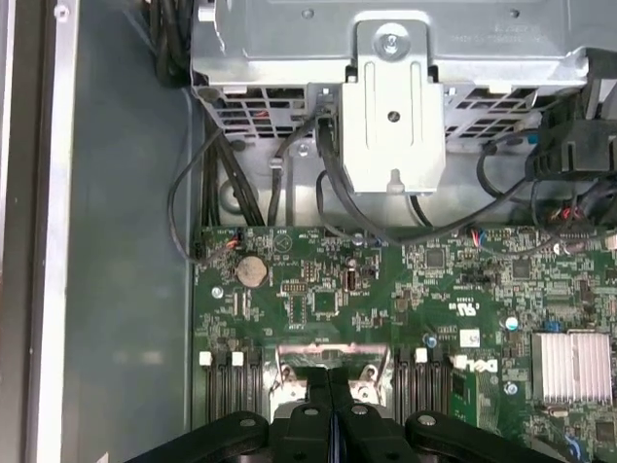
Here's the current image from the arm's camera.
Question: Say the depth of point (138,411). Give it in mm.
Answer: Approximately 181mm.

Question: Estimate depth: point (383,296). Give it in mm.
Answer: Approximately 257mm.

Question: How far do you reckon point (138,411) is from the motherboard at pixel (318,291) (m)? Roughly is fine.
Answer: Approximately 0.13m.

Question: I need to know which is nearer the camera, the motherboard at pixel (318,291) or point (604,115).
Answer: Point (604,115).

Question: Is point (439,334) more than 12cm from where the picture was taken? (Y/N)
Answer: Y.

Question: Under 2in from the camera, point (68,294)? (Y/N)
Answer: N.

